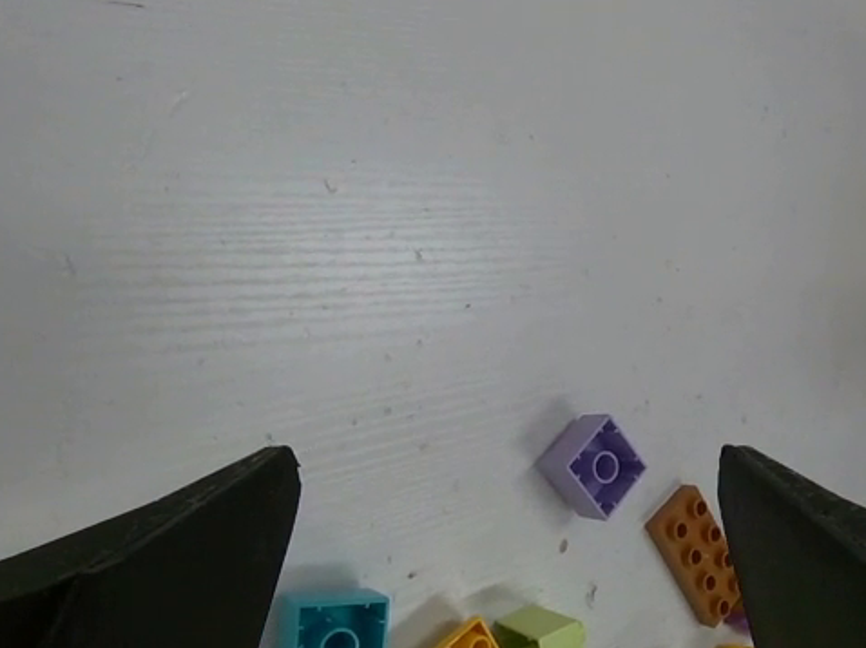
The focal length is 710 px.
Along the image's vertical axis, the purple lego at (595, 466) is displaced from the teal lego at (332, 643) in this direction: up.
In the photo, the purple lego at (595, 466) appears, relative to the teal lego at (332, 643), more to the right.
